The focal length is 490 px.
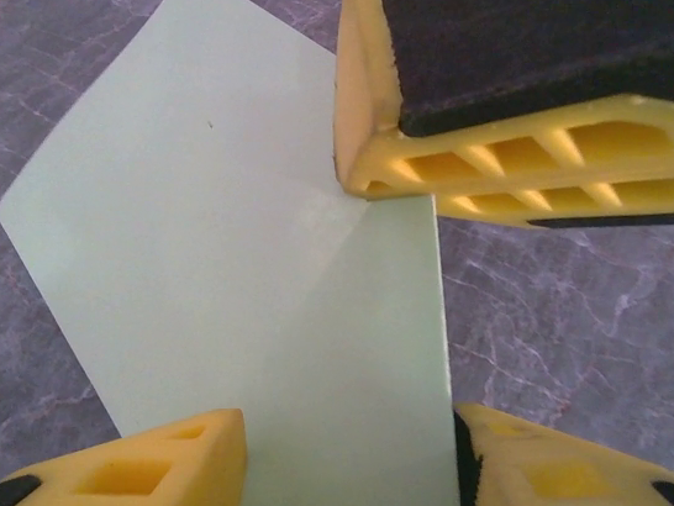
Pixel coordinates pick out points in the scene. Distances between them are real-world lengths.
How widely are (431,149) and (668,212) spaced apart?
3.9cm

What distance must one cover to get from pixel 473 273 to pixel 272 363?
69 mm

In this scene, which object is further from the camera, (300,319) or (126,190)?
(126,190)

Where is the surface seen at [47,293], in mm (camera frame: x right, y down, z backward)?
(-84, 12, -140)

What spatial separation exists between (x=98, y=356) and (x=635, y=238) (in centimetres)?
16.4

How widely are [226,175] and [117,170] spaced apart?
41 mm

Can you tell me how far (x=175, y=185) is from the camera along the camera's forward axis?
0.465ft

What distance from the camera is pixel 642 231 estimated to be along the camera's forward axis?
153 mm

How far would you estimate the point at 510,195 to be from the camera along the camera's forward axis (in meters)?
0.082

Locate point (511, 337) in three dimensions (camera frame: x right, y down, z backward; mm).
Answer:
(50, 24, -138)

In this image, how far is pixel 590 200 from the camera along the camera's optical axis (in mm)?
75

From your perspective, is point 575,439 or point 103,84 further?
point 103,84

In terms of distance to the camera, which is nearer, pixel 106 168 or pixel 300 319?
pixel 300 319

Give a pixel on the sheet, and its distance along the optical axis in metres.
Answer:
(231,275), 0.124 metres

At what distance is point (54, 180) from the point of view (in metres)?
0.154

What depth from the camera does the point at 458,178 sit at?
73mm

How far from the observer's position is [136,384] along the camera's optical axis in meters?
0.127

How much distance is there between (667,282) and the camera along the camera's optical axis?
14.6 centimetres
